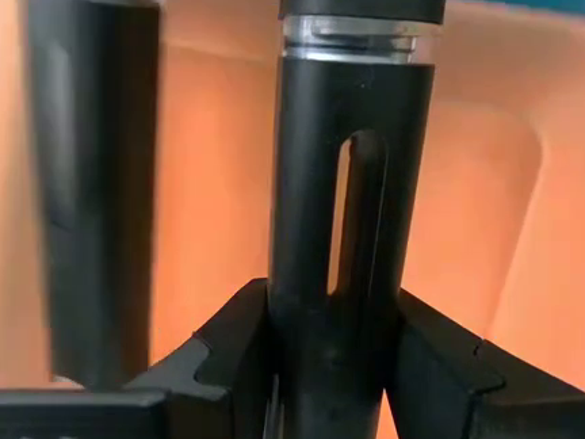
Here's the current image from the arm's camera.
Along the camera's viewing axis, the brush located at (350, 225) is 7 centimetres out.
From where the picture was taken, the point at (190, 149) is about 18 centimetres away.
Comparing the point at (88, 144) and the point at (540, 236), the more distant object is the point at (540, 236).
